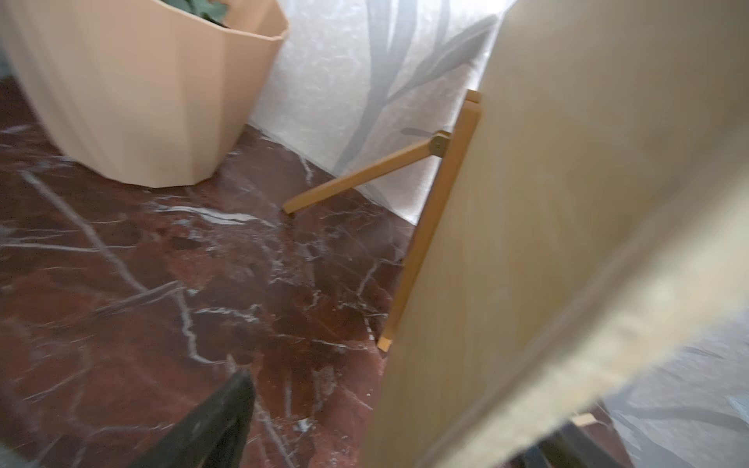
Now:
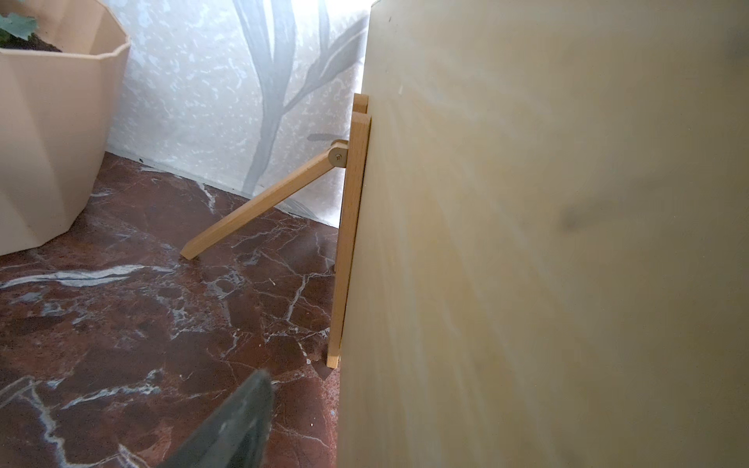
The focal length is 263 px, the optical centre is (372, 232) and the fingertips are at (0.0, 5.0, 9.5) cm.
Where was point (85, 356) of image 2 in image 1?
[213, 278]
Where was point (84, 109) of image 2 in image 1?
[251, 80]
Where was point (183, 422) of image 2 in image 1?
[271, 354]
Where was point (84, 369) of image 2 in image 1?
[211, 287]
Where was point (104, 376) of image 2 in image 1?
[223, 298]
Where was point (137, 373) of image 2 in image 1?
[244, 303]
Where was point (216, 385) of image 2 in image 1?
[297, 332]
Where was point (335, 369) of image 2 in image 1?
[385, 351]
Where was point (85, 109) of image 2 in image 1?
[250, 80]
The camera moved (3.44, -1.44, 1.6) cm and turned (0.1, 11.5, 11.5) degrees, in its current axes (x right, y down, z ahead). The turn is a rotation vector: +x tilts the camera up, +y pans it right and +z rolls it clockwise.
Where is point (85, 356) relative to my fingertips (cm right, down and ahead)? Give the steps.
Match in image 1: (213, 278)
Lens distortion: small
Without the rotation = (213, 278) rotated by (-0.1, -11.5, -11.5) degrees = (145, 327)
Parallax in x = 145 - 85 = 60 px
Pixels from centre = 145 - 372 = -227 px
Depth = (focal length × move right - pixels from centre × move ahead) / parallax = (263 × 3.44 - (-227) × 1.6) / 60 = (904.72 - (-363.2)) / 60 = 1267.92 / 60 = 21.1 cm
Right of the camera ≈ -23.2 cm
Down from the camera ≈ 9.4 cm
From the fingertips = (right, down, depth) - fingertips = (-23.2, 9.4, 21.1) - (0.0, 5.0, 9.5) = (-23.2, 4.4, 11.6) cm
Between the fingers? no
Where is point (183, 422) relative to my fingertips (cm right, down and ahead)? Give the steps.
Match in image 1: (271, 354)
Lens distortion: small
Without the rotation = (271, 354) rotated by (-0.1, -11.5, -11.5) degrees = (235, 391)
Parallax in x = 235 - 183 = 52 px
Pixels from centre = 235 - 372 = -137 px
Depth = (focal length × move right - pixels from centre × move ahead) / parallax = (263 × 3.44 - (-137) × 1.6) / 52 = (904.72 - (-219.2)) / 52 = 1123.92 / 52 = 21.6 cm
Right of the camera ≈ -15.6 cm
Down from the camera ≈ 14.7 cm
From the fingertips = (right, down, depth) - fingertips = (-15.6, 14.7, 21.6) - (0.0, 5.0, 9.5) = (-15.6, 9.7, 12.1) cm
Between the fingers? no
